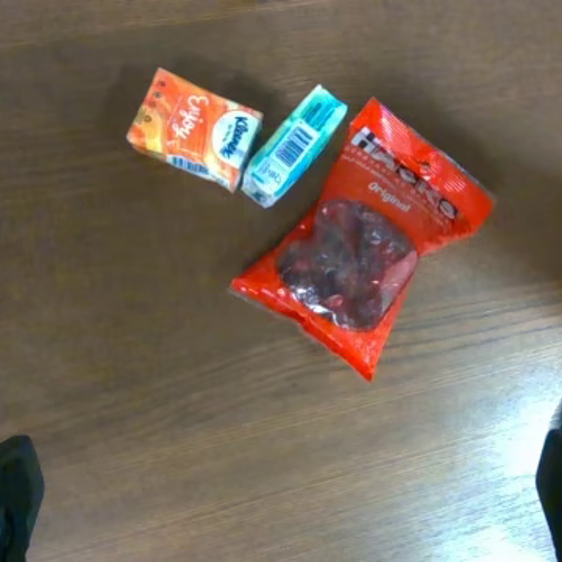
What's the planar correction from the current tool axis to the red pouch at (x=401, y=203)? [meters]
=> Right by 0.073 meters, down by 0.030 meters
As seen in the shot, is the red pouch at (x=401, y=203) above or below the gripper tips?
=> Above
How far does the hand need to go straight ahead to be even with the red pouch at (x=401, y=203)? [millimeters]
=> 257 millimeters
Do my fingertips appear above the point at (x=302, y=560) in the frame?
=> Yes
